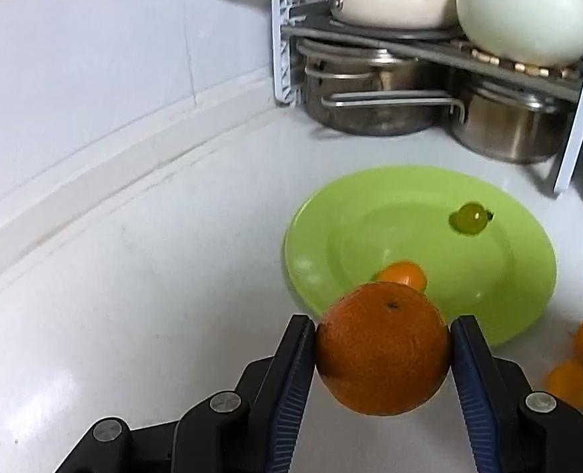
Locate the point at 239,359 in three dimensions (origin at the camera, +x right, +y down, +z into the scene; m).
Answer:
(-0.038, 0.084, 0.275)

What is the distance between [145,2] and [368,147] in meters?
0.317

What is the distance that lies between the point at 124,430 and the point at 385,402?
6.8 cm

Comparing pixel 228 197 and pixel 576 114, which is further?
pixel 228 197

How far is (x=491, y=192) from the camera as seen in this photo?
0.360 metres

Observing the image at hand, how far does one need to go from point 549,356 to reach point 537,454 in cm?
22.8

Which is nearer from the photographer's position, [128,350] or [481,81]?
[128,350]

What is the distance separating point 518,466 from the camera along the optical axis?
6.1 centimetres

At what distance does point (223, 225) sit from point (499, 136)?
1.046 ft

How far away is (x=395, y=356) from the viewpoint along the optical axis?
10.4 cm

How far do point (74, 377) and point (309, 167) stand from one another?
32.0 centimetres

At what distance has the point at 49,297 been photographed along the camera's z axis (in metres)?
0.332

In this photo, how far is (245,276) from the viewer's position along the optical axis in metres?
0.335

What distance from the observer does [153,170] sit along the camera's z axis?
476mm

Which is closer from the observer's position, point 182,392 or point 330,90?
point 182,392

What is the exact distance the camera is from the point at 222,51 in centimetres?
49.1

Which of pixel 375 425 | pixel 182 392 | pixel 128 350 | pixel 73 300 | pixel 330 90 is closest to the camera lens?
pixel 375 425

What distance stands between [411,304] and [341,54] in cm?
38.5

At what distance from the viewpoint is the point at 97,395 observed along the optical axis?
257mm

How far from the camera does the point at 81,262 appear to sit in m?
0.365

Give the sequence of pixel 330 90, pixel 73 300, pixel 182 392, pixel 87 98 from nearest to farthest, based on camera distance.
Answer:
pixel 182 392
pixel 73 300
pixel 87 98
pixel 330 90

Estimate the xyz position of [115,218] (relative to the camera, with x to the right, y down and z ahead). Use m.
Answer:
(-0.191, -0.017, 0.412)

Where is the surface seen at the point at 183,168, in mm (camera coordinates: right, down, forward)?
(-131, -79, 474)
